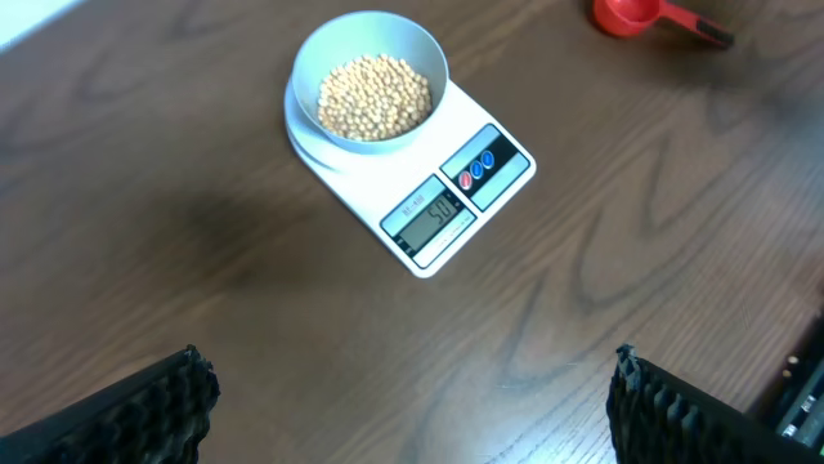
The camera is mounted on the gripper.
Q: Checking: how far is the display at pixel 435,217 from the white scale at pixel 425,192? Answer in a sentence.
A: The segment joining the display at pixel 435,217 and the white scale at pixel 425,192 has a length of 0.023 metres.
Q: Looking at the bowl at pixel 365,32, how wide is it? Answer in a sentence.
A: The physical width of the bowl at pixel 365,32 comes out to 0.117 metres.
